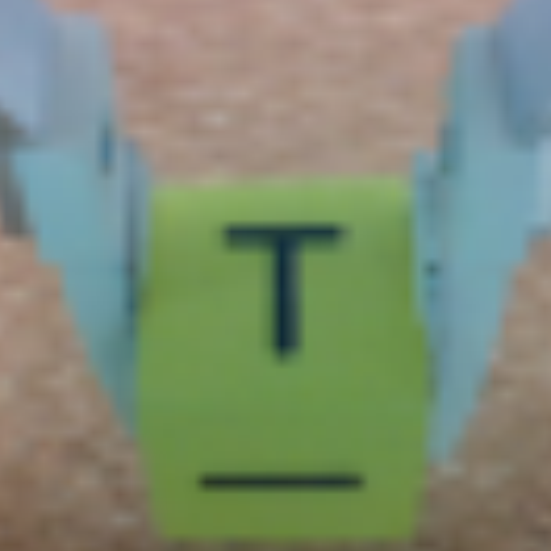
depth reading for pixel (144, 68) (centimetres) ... 28.7
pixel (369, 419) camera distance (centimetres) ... 16.0
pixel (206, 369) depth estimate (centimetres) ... 15.8
